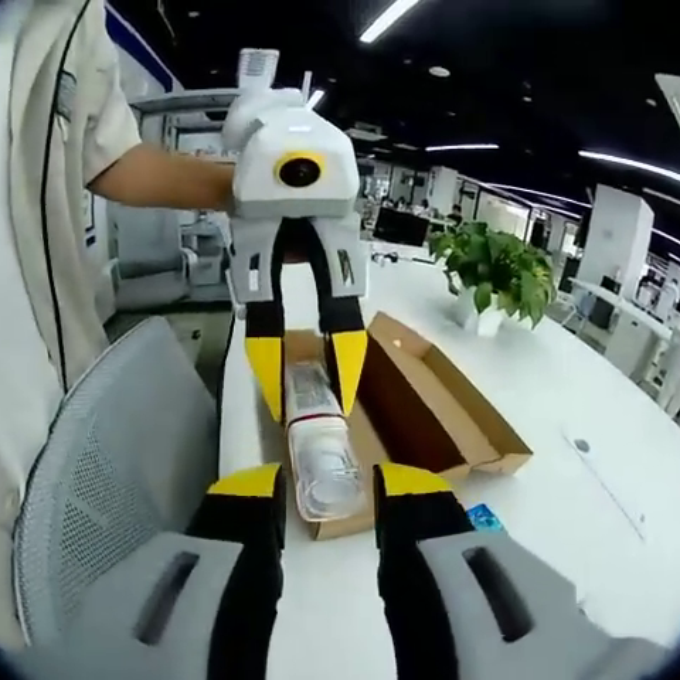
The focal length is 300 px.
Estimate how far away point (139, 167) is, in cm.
24.7
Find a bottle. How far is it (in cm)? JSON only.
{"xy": [329, 475], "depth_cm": 10.5}
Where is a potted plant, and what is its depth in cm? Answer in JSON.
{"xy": [502, 272], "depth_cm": 62.4}
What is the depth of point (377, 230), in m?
3.038
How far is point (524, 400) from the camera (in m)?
0.497
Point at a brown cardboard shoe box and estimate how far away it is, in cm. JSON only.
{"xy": [420, 414], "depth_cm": 34.1}
